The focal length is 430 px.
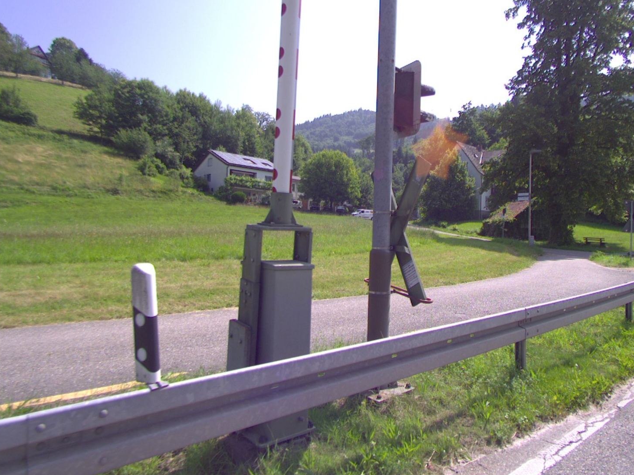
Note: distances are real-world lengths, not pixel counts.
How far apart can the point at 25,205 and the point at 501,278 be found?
161 feet

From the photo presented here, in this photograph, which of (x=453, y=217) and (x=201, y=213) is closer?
(x=201, y=213)

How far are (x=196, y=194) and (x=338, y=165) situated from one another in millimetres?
26278

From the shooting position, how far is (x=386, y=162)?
3747mm

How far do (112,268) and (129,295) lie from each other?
261cm

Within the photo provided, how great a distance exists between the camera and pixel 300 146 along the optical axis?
300 centimetres

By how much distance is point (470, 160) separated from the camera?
71.9 meters

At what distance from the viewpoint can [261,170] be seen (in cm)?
7561

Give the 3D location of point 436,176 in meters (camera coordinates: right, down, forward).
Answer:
(21.86, -10.75, 77.30)

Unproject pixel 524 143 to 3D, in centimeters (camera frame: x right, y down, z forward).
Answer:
(1664, -722, 3344)

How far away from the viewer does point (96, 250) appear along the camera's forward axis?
434 inches

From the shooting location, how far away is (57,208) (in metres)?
46.8

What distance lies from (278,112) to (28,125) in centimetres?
9180

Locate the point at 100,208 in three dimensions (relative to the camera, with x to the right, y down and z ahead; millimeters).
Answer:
(-24346, -3155, 50174)

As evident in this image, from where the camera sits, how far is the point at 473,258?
627 inches

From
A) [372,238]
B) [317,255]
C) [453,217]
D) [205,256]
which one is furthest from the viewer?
[453,217]

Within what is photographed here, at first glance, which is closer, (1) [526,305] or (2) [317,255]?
(2) [317,255]

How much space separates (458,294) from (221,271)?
5089mm

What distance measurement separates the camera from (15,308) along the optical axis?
20.4ft

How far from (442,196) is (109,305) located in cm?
6628

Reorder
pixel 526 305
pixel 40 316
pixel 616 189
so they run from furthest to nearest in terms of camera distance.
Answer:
1. pixel 616 189
2. pixel 526 305
3. pixel 40 316

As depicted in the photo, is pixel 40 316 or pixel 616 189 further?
pixel 616 189

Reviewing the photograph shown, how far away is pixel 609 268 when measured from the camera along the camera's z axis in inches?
657
